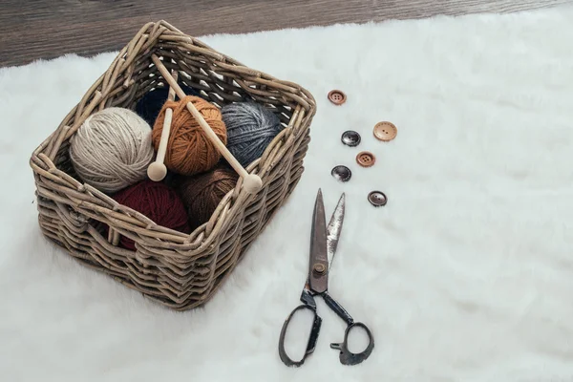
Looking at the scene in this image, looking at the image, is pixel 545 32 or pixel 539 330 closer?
pixel 539 330

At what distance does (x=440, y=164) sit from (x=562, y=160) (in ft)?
0.71

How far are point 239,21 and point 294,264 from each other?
0.56 m

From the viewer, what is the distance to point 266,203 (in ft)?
3.50

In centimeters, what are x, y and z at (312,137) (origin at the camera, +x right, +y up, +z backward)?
(4, 9, -123)

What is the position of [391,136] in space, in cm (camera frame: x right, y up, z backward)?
(18, 9, -123)

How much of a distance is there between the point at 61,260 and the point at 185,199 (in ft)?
0.70

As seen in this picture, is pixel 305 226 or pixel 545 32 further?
pixel 545 32

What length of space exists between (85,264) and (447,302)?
529 millimetres

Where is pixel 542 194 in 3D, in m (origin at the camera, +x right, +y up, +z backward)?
(0.42, -0.01, -1.19)

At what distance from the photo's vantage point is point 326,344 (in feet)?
3.31

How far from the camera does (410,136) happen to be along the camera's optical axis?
124cm

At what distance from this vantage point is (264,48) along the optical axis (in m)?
1.35

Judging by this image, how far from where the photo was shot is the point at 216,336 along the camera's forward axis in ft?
3.31

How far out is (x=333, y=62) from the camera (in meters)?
1.34

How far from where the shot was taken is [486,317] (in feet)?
3.45

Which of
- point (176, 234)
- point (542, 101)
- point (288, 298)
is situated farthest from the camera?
point (542, 101)

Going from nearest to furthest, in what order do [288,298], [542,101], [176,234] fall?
[176,234]
[288,298]
[542,101]

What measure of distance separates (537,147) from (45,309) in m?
0.84

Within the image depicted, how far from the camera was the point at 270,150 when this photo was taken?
3.19 feet

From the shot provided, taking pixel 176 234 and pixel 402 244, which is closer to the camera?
pixel 176 234

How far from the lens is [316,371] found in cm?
99

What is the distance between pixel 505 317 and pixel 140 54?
2.16 feet
